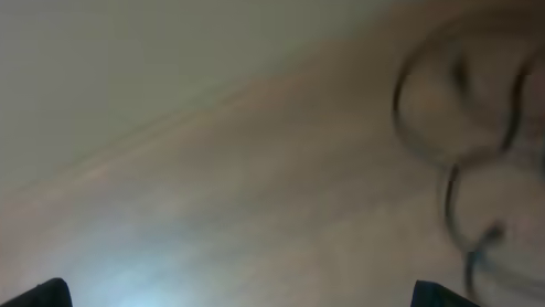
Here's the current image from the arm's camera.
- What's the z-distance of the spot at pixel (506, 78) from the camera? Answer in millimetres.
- That's 530 mm.
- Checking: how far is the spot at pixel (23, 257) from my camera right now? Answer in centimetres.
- Approximately 65 cm.
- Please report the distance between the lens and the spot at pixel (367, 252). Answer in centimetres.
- Estimated at 49 cm.
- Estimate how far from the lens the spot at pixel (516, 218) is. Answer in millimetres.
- Somewhere near 461 mm.
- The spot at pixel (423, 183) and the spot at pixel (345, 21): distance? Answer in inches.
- That's roughly 11 in.
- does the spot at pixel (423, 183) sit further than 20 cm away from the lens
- yes
